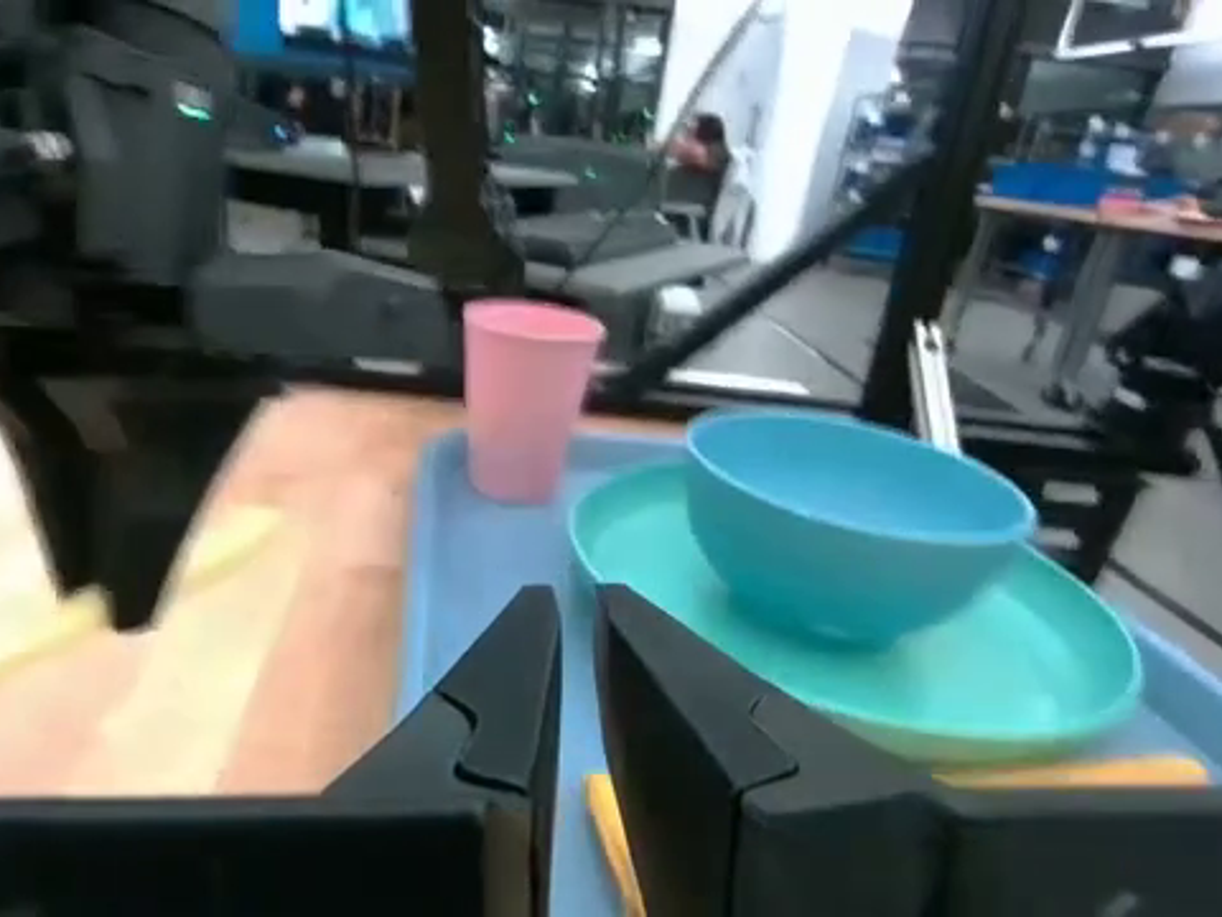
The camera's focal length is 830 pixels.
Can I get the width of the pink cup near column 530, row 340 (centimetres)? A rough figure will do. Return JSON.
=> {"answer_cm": 7}
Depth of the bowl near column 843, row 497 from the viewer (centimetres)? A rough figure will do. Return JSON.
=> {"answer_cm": 45}
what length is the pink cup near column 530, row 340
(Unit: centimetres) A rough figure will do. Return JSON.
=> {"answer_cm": 12}
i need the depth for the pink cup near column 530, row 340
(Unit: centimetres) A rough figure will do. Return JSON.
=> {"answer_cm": 45}
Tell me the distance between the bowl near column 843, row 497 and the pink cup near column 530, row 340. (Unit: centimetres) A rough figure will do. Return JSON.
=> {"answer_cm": 19}
